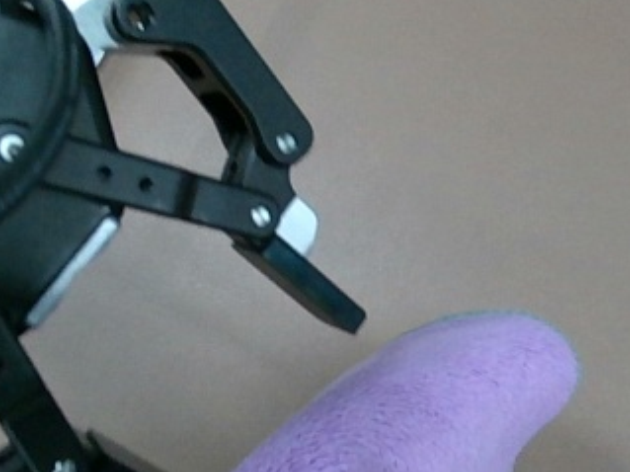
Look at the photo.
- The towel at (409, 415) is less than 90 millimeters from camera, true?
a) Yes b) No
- b) No
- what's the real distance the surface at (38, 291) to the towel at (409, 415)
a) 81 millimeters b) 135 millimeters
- a) 81 millimeters
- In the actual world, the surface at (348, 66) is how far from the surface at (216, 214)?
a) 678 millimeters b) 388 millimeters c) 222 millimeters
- b) 388 millimeters
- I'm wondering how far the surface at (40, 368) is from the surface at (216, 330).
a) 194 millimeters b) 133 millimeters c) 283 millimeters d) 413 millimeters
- b) 133 millimeters
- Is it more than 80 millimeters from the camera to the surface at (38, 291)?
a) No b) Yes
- b) Yes
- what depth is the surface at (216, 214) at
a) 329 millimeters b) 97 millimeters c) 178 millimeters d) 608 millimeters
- c) 178 millimeters
